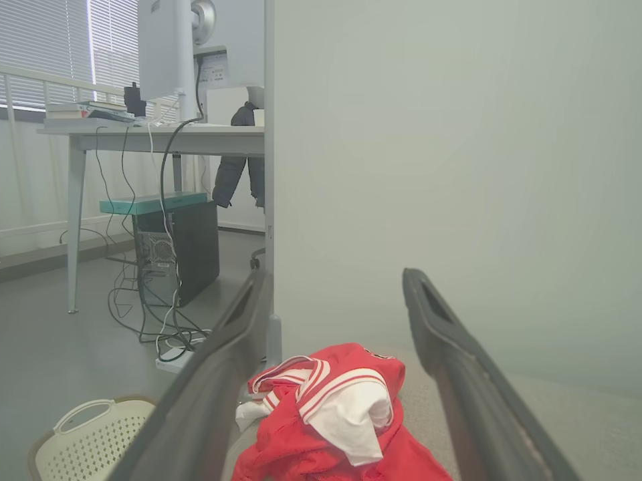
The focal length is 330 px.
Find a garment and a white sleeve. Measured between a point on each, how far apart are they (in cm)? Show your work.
Garment: at (335, 436), depth: about 30.6 cm
White sleeve: at (353, 413), depth: about 30.9 cm
Gap across the image: about 2.7 cm
Depth gap = 30.9 - 30.6 = 0.3 cm
Distance = sqrt(gap across the image^2 + depth gap^2) = sqrt(2.7^2 + 0.3^2) = 2.7 cm
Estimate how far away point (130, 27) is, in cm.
245.4
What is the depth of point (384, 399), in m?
0.328
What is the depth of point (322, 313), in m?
0.909
